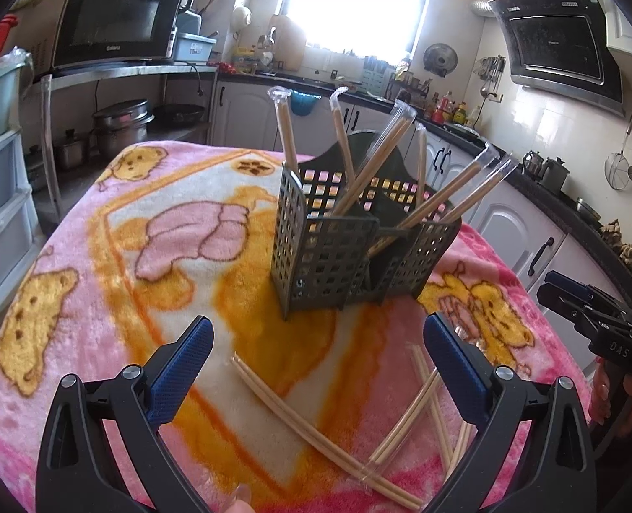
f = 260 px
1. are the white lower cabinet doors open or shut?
shut
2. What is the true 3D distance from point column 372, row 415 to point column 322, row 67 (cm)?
212.5
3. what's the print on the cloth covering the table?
It has yellow-orange cartoon bears on a pink and cream background.
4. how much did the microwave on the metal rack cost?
Can't tell, the photo doesn't show what was paid for it.
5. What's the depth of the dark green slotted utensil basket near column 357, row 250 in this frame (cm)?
21.4
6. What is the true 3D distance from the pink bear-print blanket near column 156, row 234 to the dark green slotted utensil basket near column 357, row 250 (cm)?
24.0
